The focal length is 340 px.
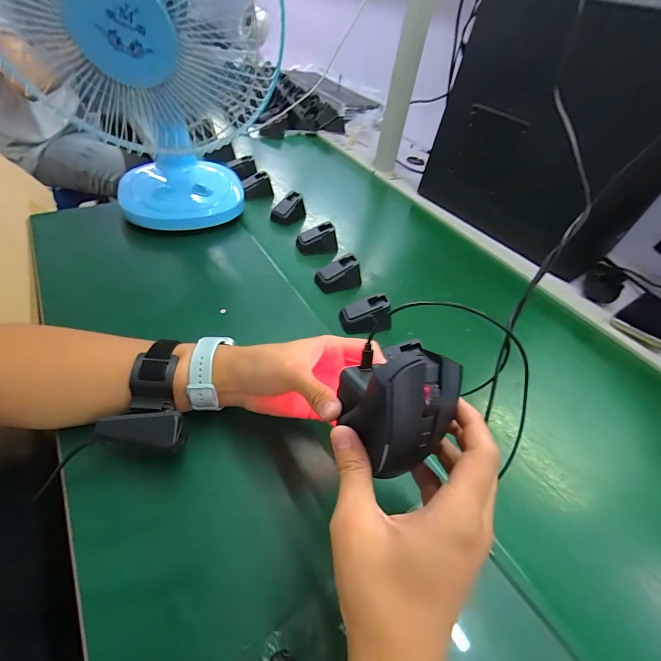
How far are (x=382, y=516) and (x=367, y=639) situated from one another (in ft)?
0.182

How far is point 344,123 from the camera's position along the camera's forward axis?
1.000 meters

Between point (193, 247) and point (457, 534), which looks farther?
point (193, 247)

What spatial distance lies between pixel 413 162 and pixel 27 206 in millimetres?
867

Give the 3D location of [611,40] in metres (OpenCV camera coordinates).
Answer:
(0.388, -0.401, 0.465)

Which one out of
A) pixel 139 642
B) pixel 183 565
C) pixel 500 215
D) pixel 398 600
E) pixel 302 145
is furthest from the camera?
pixel 302 145

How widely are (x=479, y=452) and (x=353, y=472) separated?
0.076m

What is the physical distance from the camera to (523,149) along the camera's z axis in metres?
0.599

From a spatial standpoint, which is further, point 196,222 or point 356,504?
point 196,222

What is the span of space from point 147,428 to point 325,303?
29.8 cm

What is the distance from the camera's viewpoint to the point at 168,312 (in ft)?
1.781

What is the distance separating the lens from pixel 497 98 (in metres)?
0.566

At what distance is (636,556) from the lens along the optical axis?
1.996 ft

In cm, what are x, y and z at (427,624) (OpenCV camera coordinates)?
(4.7, 14.3, 16.4)

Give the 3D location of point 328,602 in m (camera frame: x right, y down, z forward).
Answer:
(-0.001, 0.207, 0.257)

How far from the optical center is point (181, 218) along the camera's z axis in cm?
52.5

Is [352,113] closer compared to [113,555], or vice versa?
[113,555]

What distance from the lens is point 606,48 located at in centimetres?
47.6

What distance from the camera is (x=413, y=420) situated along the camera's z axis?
204 mm

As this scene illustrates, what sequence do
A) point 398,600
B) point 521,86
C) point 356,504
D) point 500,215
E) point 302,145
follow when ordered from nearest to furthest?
point 398,600 < point 356,504 < point 521,86 < point 500,215 < point 302,145

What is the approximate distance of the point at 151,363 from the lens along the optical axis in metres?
0.299

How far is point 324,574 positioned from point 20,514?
0.417 m
